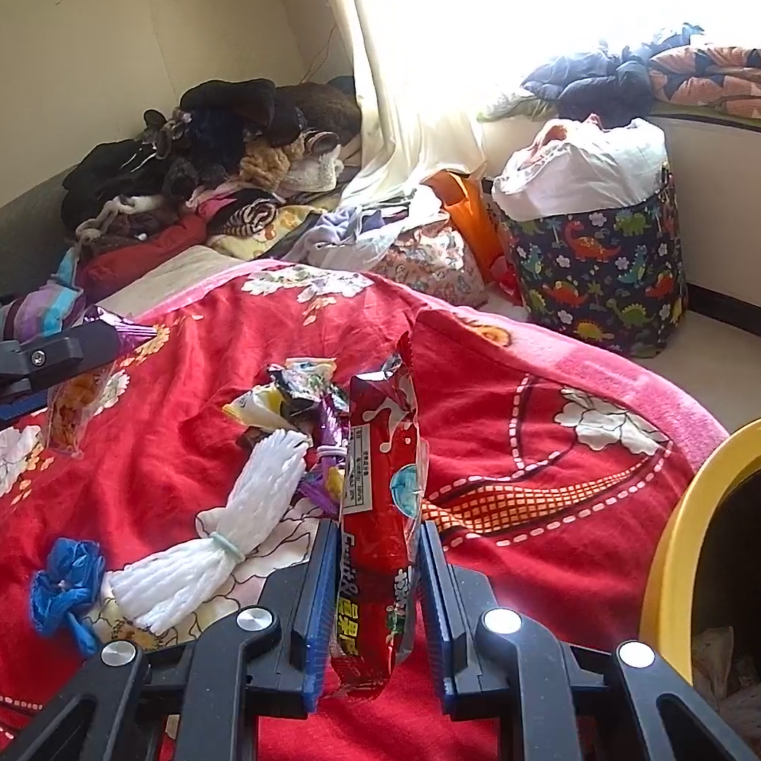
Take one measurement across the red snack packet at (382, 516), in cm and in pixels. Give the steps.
Real span ≈ 2.0 cm
Endpoints: (339, 514), (418, 519)
Span in the image = √((418 − 339)² + (519 − 514)²) = 79 px
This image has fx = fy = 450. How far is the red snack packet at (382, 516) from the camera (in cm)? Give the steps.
Depth = focal length × real span ÷ span in the image = 450 × 2.0 ÷ 79 = 11.4 cm
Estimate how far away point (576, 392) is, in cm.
27.9
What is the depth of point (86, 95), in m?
1.435
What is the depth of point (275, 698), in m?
0.064
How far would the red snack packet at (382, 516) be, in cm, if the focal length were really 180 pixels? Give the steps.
Depth = focal length × real span ÷ span in the image = 180 × 2.0 ÷ 79 = 4.6 cm
